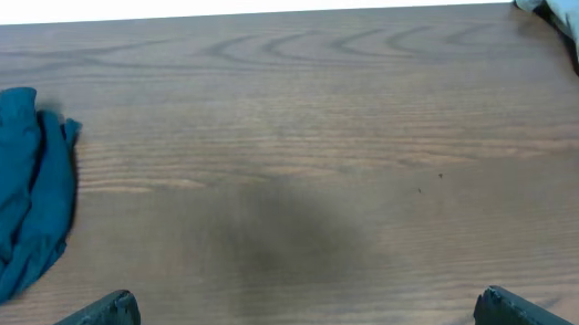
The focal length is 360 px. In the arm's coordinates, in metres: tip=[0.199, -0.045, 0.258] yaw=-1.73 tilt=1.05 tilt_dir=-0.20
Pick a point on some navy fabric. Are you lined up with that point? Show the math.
Navy fabric: pixel (13, 185)
Going straight down, the gripper lands: below the image
Offset right in the image ≈ -0.297 m
Offset up in the image ≈ 0.180 m
Image right, in the arm's axes = (cos(yaw), sin(yaw)) = (cos(-1.73), sin(-1.73)) = (-0.159, -0.987)
Image up, in the arm's axes = (-sin(yaw), cos(yaw)) = (0.987, -0.159)
Move = offset right × image right + offset up × image up = -0.297 × (-0.159, -0.987) + 0.180 × (0.987, -0.159) = (0.225, 0.265) m
Target = tip + move = (0.199, -0.045) + (0.225, 0.265) = (0.424, 0.220) m
Distance to move = √(0.225² + 0.265²) = 0.348 m
Lined up (within 0.02 m)? 0.348 ≥ 0.02, so no
